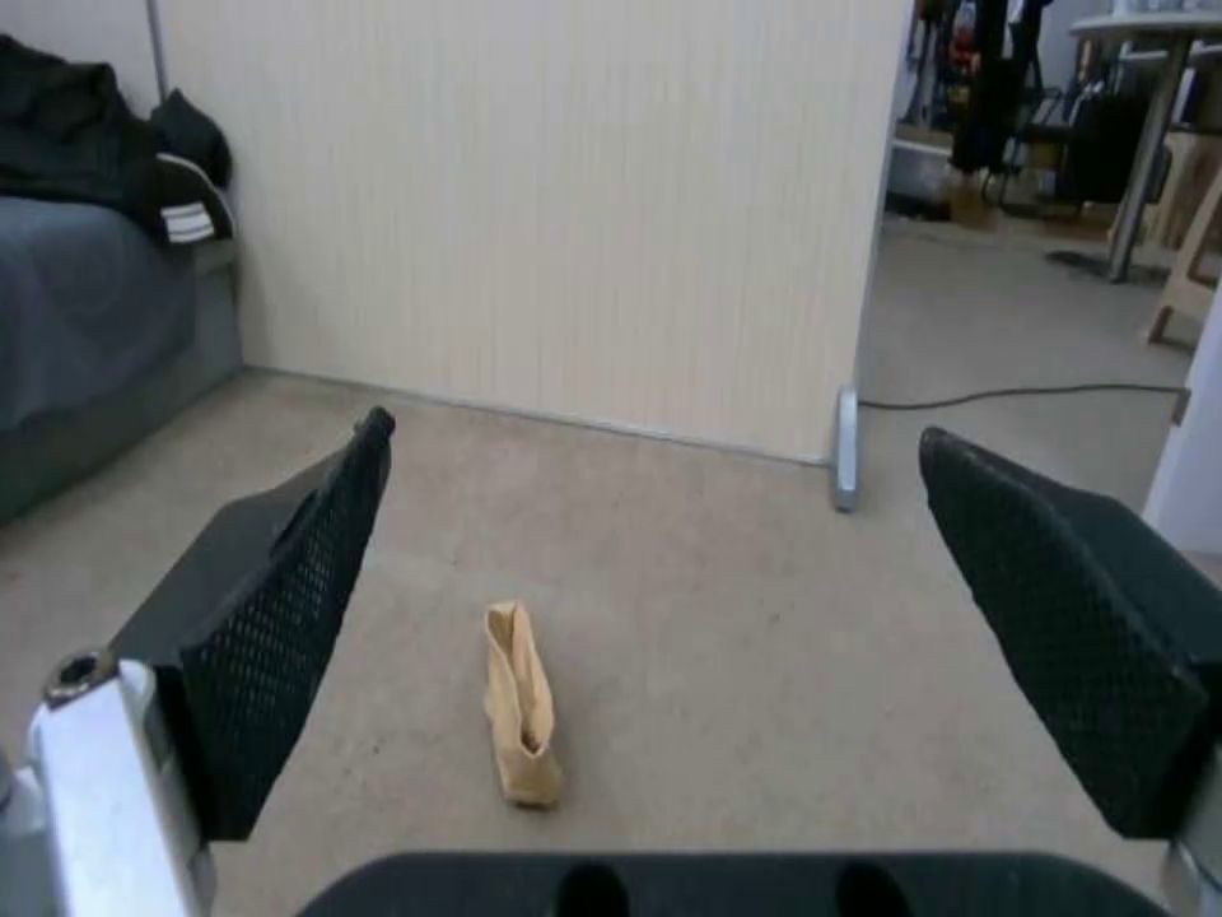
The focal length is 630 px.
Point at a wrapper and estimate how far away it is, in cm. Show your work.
Location: (519, 706)
Opposite edges: (486, 713), (553, 700)
Apparent size = sqrt((553 - 486)**2 + (713 - 700)**2) = 68 px
Real size ~ 6.9 cm
Distance = focal length * real size / apparent size = 630 * 6.9 / 68 = 63.9 cm
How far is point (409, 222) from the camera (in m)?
1.155
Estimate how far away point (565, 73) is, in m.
1.034
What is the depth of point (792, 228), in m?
1.034
